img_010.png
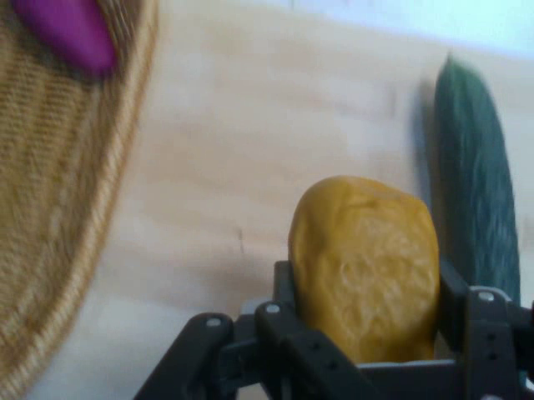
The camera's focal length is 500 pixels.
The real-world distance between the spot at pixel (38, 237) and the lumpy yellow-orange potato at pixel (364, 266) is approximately 212 millimetres.
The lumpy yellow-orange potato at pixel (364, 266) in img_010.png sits 150 millimetres from the camera.
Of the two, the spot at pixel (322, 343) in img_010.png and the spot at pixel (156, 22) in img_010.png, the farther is the spot at pixel (156, 22) in img_010.png.
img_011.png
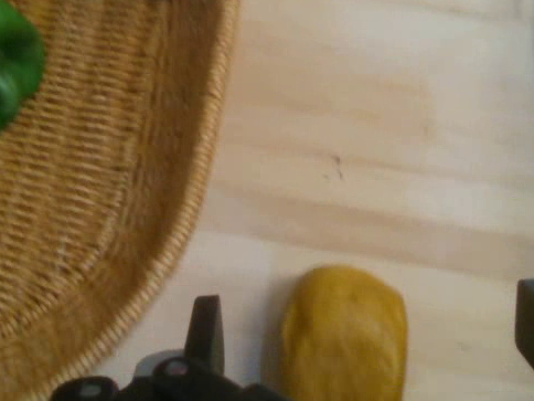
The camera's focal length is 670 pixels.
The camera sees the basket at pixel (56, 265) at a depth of 319 millimetres.
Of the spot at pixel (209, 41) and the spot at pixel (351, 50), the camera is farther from the spot at pixel (351, 50).
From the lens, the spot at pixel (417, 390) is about 319 millimetres away.
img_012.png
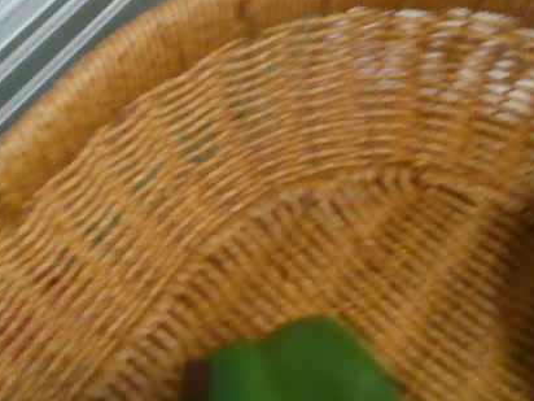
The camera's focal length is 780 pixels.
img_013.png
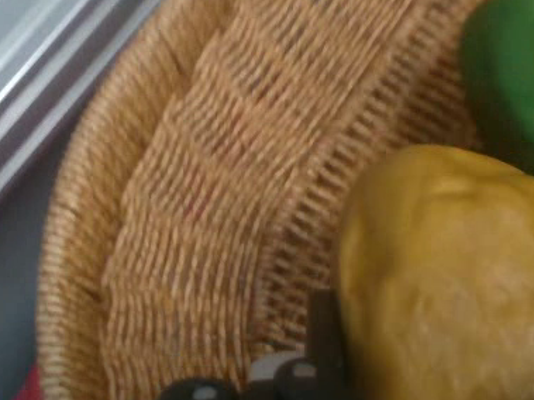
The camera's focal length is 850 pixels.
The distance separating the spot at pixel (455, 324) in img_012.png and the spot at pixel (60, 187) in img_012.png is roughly 140 millimetres.
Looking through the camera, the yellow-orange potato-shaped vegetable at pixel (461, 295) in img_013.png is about 150 millimetres away.
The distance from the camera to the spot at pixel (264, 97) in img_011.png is 352 millimetres.
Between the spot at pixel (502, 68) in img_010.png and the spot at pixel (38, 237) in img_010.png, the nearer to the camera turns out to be the spot at pixel (38, 237) in img_010.png.
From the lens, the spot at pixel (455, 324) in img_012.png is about 270 millimetres away.
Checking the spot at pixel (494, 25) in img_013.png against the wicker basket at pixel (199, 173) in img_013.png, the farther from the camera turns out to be the wicker basket at pixel (199, 173) in img_013.png.
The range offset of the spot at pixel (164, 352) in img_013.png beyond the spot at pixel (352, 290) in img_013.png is 108 millimetres.
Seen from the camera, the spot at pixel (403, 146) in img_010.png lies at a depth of 331 millimetres.
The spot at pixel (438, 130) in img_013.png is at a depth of 297 millimetres.
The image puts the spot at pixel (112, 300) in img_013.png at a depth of 268 millimetres.
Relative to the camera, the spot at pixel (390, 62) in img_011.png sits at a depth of 360 millimetres.
